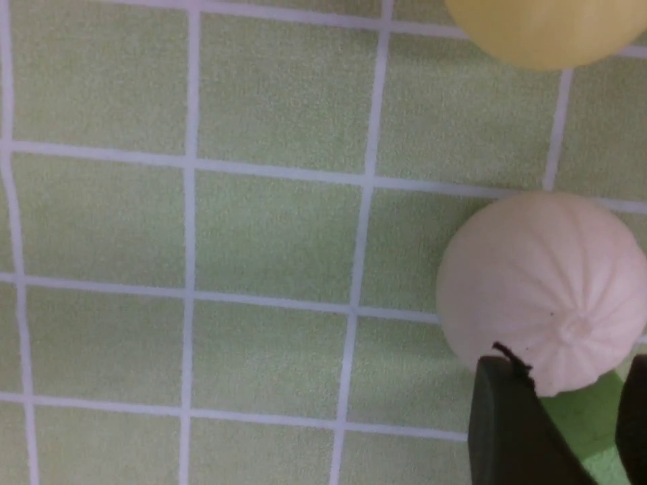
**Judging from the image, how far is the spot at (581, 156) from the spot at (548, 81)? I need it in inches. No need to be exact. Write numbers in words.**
one inch

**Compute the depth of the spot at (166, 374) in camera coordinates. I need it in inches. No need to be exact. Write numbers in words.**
seven inches

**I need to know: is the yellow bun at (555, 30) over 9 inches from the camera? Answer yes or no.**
no

